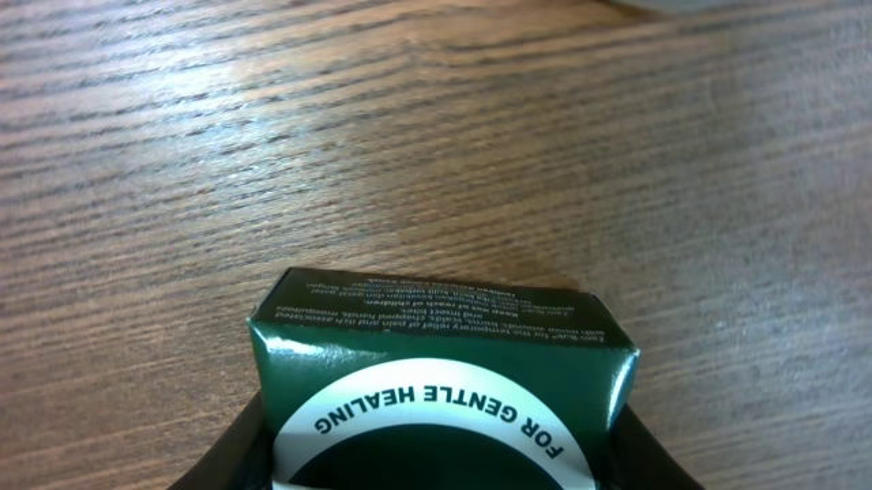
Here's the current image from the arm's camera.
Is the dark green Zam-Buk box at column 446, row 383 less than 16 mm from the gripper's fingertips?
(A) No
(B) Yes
A
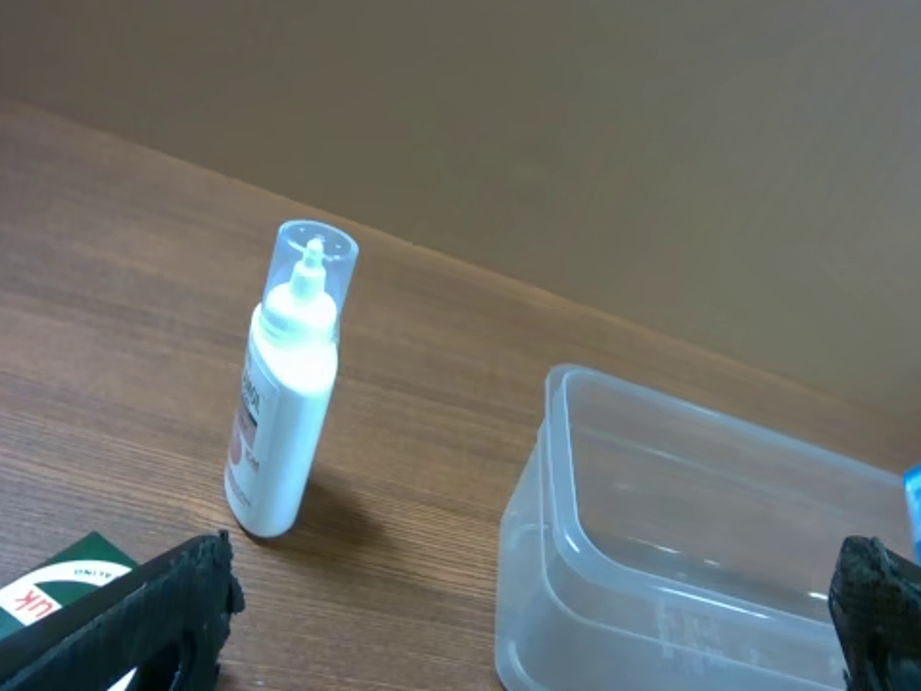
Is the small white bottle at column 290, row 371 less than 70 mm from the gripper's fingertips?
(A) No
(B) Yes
A
